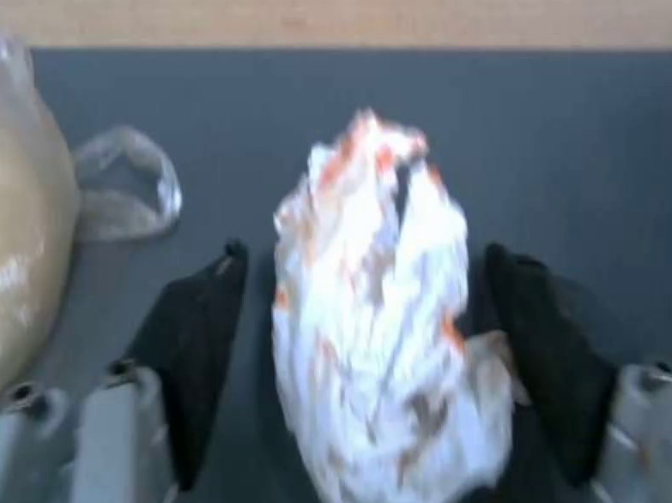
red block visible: no
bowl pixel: no bowl visible
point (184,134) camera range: 6.0 inches
